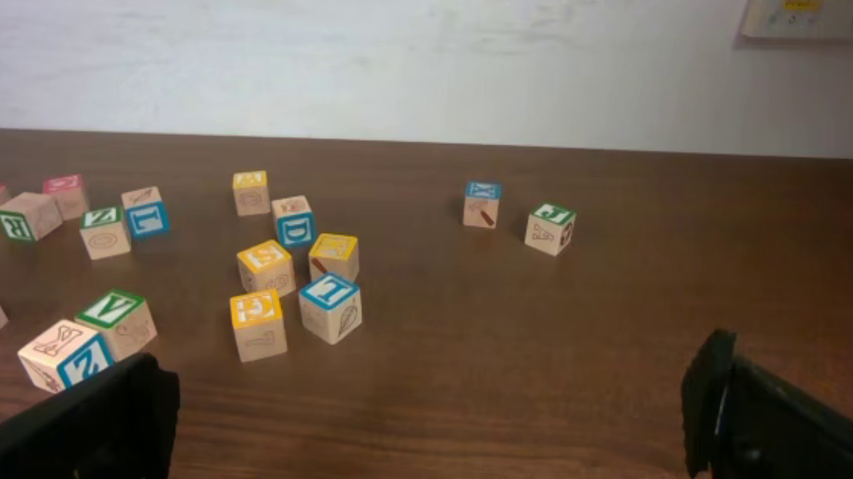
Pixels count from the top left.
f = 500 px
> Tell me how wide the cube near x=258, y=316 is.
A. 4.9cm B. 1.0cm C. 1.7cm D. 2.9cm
D
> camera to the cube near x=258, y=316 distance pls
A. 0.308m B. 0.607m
A
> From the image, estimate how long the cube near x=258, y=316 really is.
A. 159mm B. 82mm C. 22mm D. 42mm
D
